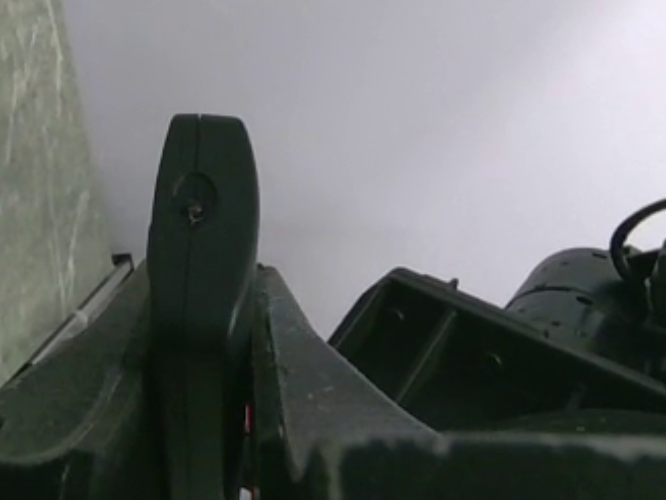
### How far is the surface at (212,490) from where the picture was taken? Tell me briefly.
Depth: 11.6 cm.

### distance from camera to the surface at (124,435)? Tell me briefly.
7.9 cm from the camera.

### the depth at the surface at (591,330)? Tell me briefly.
28.3 cm or so.

